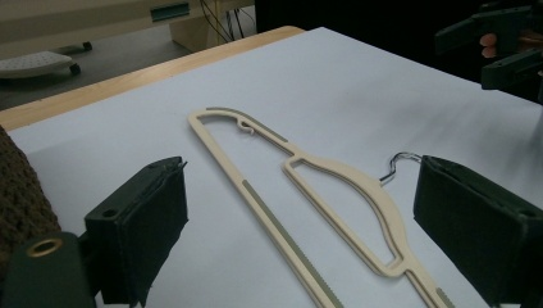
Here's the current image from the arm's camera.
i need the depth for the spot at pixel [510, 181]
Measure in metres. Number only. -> 0.316
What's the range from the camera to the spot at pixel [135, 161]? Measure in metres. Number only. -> 0.311
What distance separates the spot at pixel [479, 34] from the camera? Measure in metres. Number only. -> 0.297
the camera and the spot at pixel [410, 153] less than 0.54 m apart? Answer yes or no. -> Yes
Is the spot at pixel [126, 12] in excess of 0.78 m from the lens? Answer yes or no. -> Yes
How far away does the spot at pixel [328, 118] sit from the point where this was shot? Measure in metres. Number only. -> 0.389
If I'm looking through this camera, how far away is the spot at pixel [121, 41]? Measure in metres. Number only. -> 1.966
